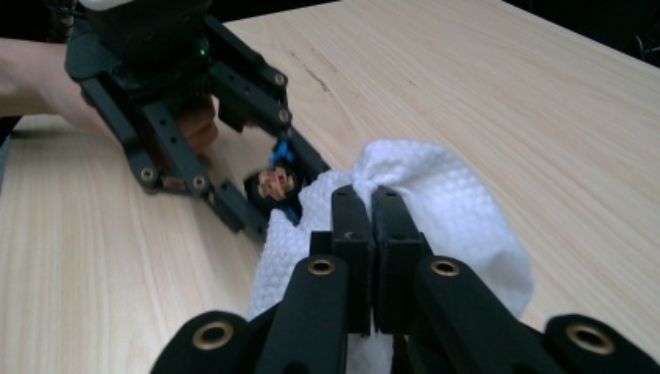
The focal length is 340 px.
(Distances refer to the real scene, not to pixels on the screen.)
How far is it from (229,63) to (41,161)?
184mm

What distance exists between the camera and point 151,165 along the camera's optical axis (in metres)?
0.156

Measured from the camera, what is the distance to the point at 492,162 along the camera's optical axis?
10.17 inches

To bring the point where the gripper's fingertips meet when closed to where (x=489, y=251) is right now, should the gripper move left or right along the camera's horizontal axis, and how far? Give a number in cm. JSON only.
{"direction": "right", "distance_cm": 3.4}

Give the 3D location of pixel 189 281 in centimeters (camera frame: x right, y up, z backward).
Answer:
(-8.0, -5.4, -19.2)

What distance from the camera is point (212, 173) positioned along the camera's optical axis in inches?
9.80

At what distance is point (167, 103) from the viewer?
0.564 feet

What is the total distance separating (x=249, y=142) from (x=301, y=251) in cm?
19.3

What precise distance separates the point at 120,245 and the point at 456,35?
0.409 m

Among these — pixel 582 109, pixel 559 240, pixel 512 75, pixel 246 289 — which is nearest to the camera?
pixel 246 289

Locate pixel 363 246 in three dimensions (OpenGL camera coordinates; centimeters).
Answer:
(0.7, -1.3, -7.2)

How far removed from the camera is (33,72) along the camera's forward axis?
207 millimetres

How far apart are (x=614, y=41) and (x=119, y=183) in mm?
1725

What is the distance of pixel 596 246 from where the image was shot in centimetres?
20.8

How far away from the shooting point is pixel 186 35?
17.0cm

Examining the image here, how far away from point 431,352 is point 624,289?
0.195m

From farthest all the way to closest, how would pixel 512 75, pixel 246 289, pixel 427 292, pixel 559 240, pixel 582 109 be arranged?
pixel 512 75, pixel 582 109, pixel 559 240, pixel 246 289, pixel 427 292

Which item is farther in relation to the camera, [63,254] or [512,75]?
[512,75]

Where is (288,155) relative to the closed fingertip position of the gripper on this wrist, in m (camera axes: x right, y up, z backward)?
(-0.030, 0.023, -0.061)

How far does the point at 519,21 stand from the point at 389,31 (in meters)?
0.178

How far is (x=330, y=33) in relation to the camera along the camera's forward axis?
40.7cm

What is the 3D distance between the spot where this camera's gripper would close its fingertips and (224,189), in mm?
79

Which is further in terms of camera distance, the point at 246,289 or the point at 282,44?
the point at 282,44

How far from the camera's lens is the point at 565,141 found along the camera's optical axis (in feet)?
0.903

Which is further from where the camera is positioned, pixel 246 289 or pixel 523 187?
pixel 523 187

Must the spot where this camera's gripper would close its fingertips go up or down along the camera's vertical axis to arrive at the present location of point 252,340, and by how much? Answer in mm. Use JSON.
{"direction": "down", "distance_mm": 19}

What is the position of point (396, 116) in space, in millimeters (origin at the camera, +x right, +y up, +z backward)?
(58, 62, -297)
